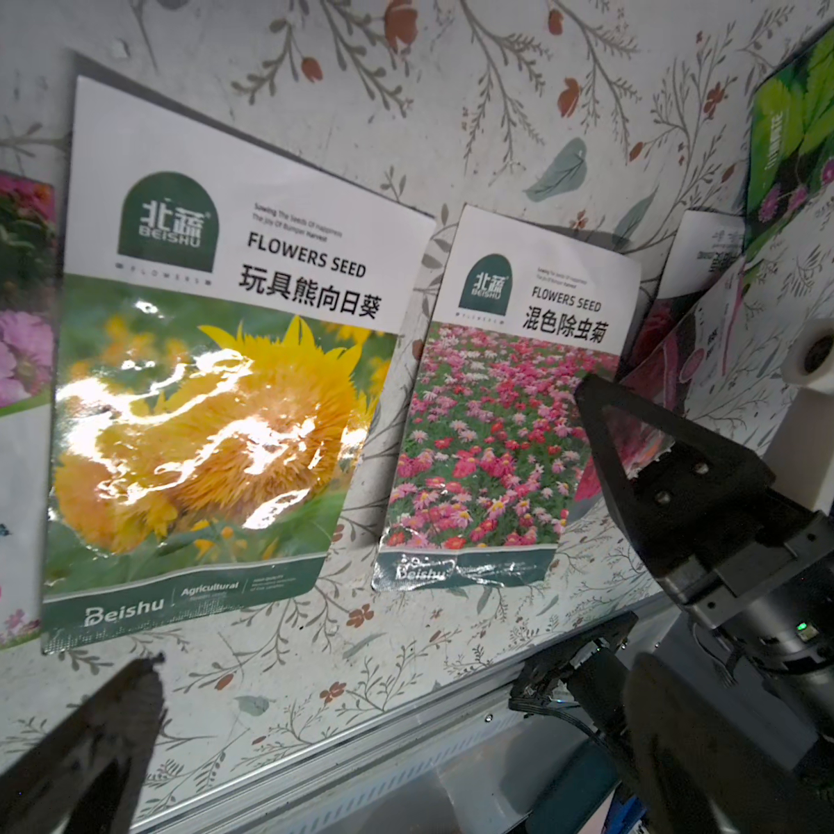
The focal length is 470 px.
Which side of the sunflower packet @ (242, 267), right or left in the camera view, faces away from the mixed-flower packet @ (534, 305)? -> left
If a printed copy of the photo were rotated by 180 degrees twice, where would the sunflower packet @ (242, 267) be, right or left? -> left
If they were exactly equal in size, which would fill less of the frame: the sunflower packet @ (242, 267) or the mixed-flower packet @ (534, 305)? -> the mixed-flower packet
